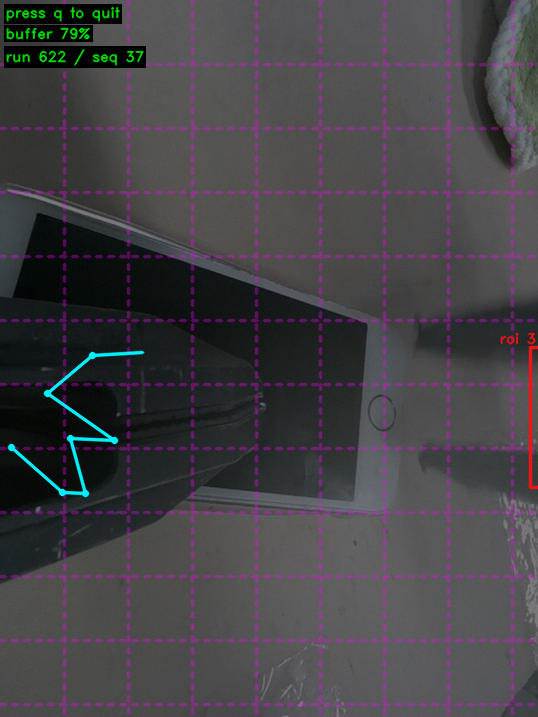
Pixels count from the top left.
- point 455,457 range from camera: 105 millimeters
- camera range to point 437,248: 168 millimeters
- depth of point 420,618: 139 millimeters
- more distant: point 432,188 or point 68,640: Point 432,188
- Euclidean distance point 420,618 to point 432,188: 153 millimeters
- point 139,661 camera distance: 91 millimeters
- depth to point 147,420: 62 millimeters
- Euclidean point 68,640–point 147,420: 56 millimeters
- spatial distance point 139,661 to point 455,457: 83 millimeters
